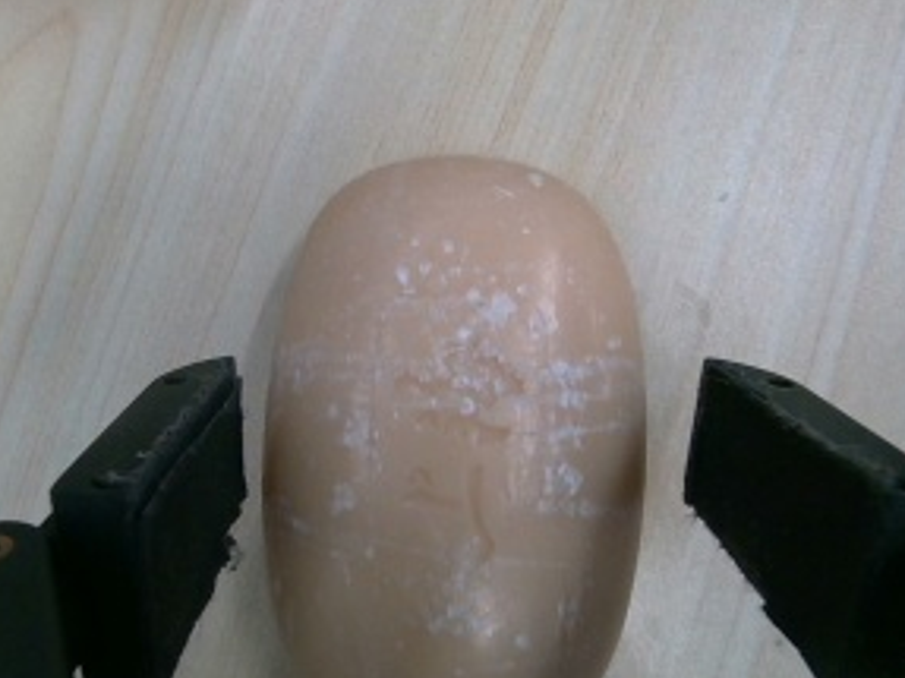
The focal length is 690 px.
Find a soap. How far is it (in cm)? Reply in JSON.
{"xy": [455, 439], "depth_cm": 8.1}
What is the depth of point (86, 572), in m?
0.065
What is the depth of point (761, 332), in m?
0.123
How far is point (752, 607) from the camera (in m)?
0.120
